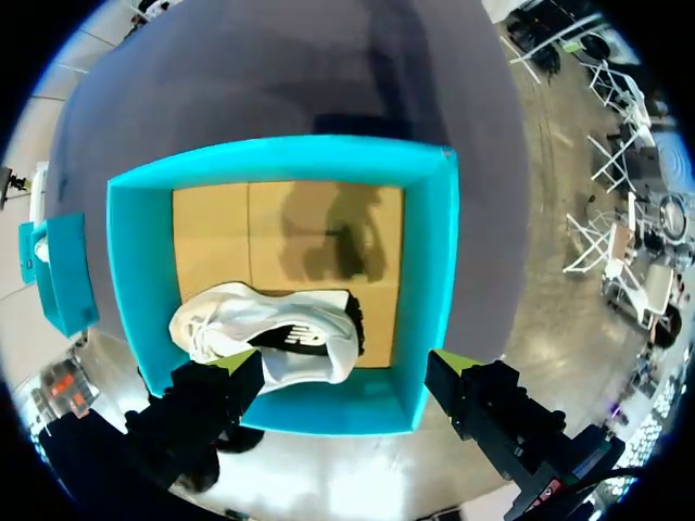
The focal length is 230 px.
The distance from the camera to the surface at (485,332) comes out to 34cm.
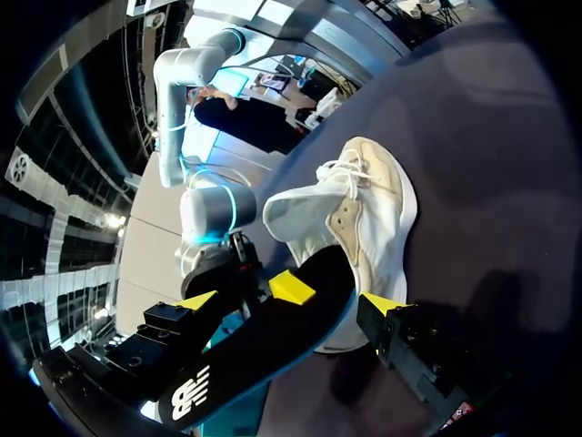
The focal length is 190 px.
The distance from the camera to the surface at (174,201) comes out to 190cm.
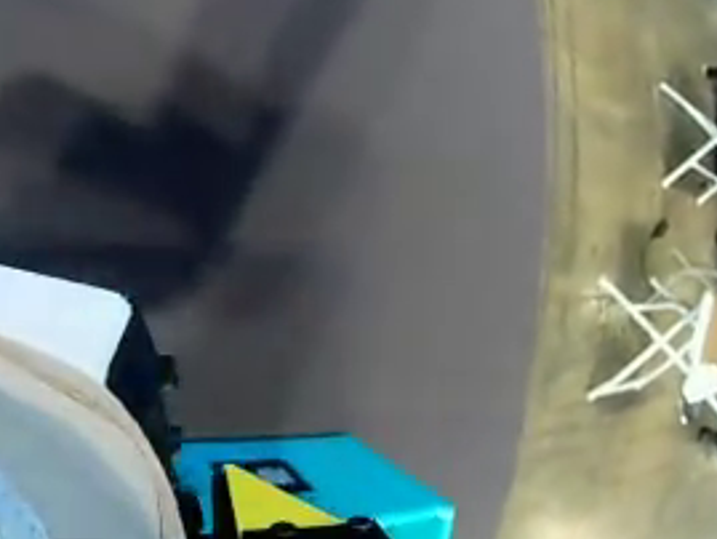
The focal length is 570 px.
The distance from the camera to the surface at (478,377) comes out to 54cm.
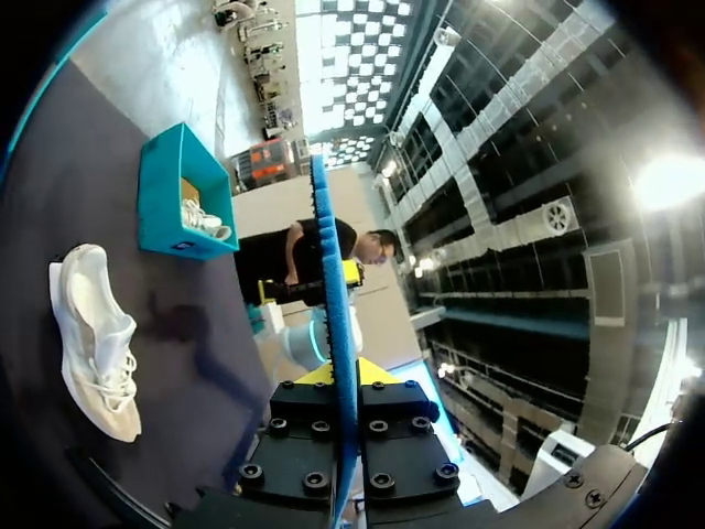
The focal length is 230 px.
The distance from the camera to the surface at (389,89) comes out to 614cm.
